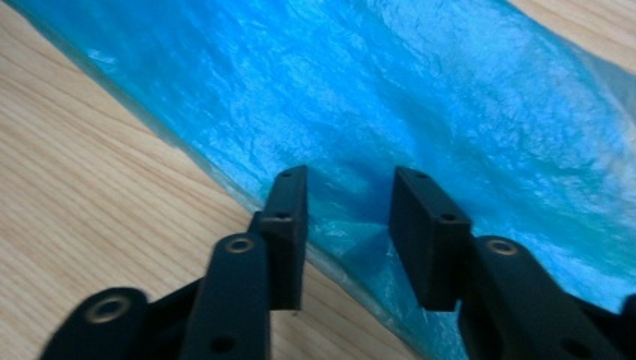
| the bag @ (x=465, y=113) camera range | 4.8 in. |
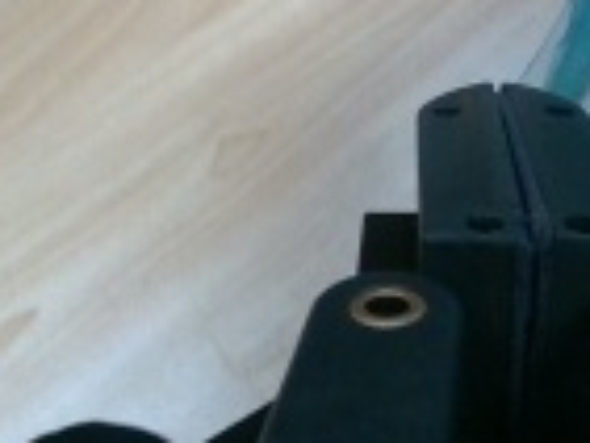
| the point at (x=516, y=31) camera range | 11.4 in. |
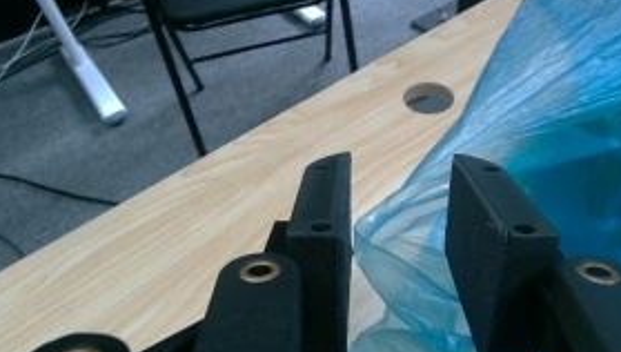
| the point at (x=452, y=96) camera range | 18.5 in. |
